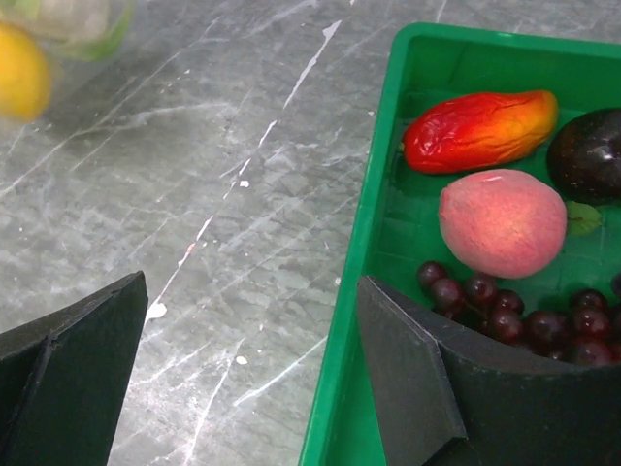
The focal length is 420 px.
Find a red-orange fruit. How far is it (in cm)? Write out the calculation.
Pixel: (479, 128)
Opposite edges: (403, 144), (556, 116)
Size in pixels = √((556 - 403)² + (144 - 116)²) = 156 px
Actual size ≈ 10.8 cm
Distance = focal length · actual size / size in pixels = 420 · 10.8 / 156 = 29.1 cm
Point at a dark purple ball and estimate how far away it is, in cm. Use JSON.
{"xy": [607, 155], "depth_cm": 26.1}
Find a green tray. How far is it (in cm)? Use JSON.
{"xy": [377, 194], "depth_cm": 27.5}
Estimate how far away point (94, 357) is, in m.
0.105
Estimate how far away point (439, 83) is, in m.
0.336
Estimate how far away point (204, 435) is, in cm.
31.0
